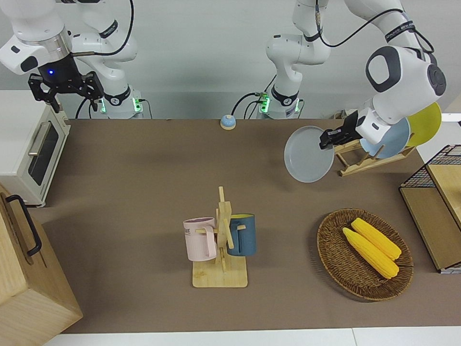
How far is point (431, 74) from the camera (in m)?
0.634
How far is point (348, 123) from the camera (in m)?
0.812
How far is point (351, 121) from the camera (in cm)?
80.4
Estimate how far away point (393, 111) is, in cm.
70.6
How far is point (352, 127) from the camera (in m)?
0.804
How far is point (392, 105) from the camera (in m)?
0.698
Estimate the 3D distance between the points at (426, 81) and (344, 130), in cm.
22.4
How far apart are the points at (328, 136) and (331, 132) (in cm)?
1.2
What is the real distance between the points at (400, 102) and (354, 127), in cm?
13.2
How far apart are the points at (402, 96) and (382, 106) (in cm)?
5.0
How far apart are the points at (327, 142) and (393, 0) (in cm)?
38.8
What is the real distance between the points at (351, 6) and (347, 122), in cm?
30.6
